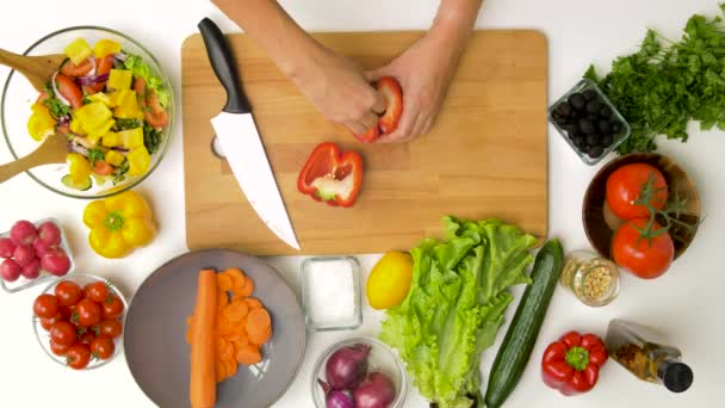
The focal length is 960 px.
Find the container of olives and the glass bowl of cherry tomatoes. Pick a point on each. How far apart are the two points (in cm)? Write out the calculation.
Container of olives: at (588, 122), depth ≈ 122.3 cm
Glass bowl of cherry tomatoes: at (80, 321), depth ≈ 121.9 cm
Offset in the image plane ≈ 69.6 cm
Depth offset = 122.3 - 121.9 = 0.4 cm
Distance = √(offset in the image plane² + depth offset²) = √(69.6² + 0.4²) = 69.6 cm
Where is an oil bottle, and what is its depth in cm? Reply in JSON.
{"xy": [648, 356], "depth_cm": 120.6}
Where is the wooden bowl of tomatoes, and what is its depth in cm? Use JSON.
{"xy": [642, 212], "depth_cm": 121.6}
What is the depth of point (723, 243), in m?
1.300
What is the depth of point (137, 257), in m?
1.274
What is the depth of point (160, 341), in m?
1.258
